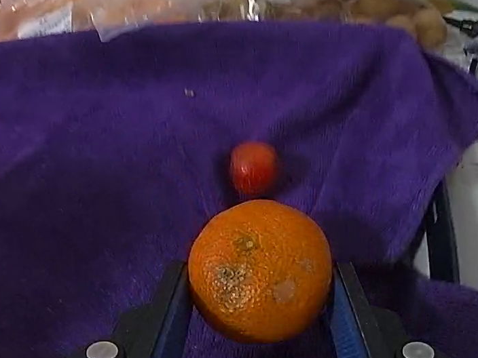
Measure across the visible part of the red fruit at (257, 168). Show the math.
Physical size ≈ 2.1 cm
Edges: (229, 174), (279, 165)
Size in pixels = √((279 − 229)² + (174 − 165)²) = 51 px
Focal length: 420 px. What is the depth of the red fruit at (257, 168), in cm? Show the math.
Depth = focal length × physical size / size in pixels = 420 × 2.1 / 51 = 17.3 cm
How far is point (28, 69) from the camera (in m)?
0.25
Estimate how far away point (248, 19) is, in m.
0.22
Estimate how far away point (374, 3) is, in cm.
23.5
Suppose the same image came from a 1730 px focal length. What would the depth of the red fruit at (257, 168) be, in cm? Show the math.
Depth = focal length × physical size / size in pixels = 1730 × 2.1 / 51 = 71.2 cm
